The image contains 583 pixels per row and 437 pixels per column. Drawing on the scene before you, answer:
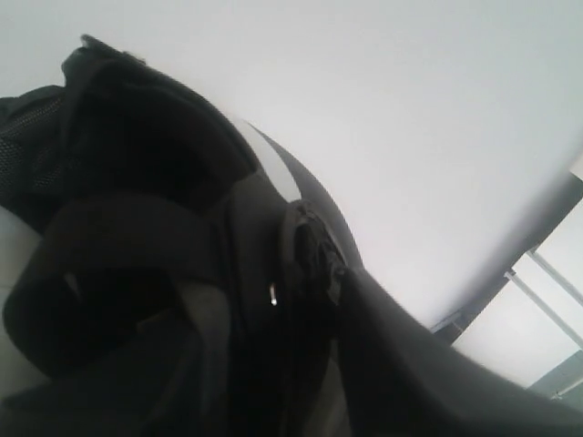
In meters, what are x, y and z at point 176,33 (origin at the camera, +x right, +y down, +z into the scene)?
(-0.136, -0.197, 0.537)

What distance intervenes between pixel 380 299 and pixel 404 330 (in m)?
0.01

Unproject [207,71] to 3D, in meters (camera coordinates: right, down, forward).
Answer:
(-0.109, -0.166, 0.589)

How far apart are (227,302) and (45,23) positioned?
1.588 feet

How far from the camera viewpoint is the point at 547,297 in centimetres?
215.0

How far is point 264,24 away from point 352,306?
0.55 m

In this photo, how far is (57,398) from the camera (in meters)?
0.06

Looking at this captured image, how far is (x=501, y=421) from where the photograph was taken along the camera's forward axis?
0.05 meters

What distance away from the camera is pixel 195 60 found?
57.1 cm

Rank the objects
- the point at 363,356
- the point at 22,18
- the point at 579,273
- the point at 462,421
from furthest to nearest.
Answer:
the point at 579,273
the point at 22,18
the point at 363,356
the point at 462,421

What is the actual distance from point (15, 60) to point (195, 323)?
1.636ft

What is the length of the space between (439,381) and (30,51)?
1.751 feet

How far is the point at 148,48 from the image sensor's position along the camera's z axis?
1.741 ft

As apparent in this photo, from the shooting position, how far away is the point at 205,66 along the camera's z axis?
58.3 centimetres

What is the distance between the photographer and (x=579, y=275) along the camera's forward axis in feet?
6.83

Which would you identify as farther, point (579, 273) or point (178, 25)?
point (579, 273)

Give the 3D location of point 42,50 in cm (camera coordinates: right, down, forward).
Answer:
(-26.1, -15.6, 47.8)

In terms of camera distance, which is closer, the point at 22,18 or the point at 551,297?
the point at 22,18

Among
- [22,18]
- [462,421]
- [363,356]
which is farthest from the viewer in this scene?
[22,18]

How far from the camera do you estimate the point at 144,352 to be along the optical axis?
7.2 cm

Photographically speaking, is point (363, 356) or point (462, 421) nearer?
point (462, 421)

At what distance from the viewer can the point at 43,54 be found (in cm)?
48.0

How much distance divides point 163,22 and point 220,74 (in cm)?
10.4
